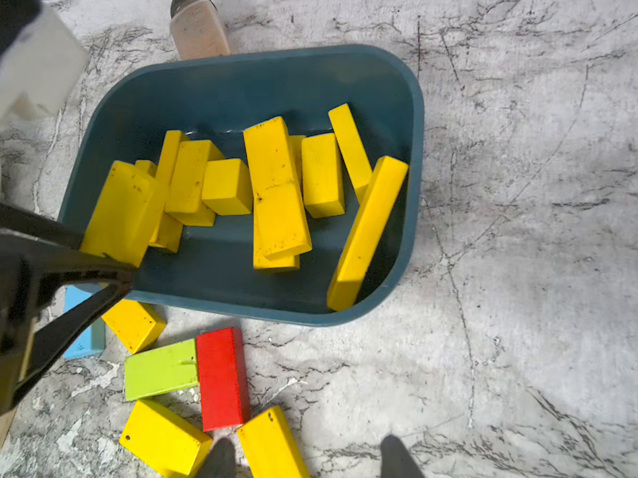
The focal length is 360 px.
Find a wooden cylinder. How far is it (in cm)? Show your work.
Pixel: (196, 24)
Edge pixels: (171, 34), (219, 17)
Size in pixels = sqrt((219 - 171)^2 + (34 - 17)^2) = 51 px
True size: about 4.4 cm
Depth = focal length * true size / size in pixels = 360 * 4.4 / 51 = 31.1 cm
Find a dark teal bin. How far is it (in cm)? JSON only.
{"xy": [251, 73], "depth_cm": 25.6}
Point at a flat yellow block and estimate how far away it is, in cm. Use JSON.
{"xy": [120, 213], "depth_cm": 17.9}
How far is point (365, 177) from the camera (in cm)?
23.6
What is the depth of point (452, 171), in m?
0.25
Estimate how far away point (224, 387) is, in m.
0.24
